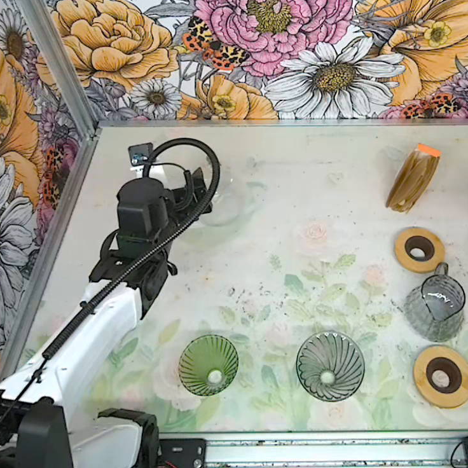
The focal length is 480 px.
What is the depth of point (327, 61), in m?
1.148
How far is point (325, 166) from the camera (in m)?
1.166
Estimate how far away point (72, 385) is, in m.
0.463
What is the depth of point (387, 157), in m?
1.187
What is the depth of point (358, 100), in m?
1.242
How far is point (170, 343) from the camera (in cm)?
87.9
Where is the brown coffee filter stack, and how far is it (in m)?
(414, 177), 1.044 m
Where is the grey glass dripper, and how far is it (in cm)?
(330, 366), 83.0 cm
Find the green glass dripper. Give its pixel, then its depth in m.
(209, 364), 0.818 m
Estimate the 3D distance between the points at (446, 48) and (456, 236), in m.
0.430
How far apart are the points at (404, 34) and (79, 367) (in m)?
0.916
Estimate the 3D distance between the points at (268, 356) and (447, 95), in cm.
77.8
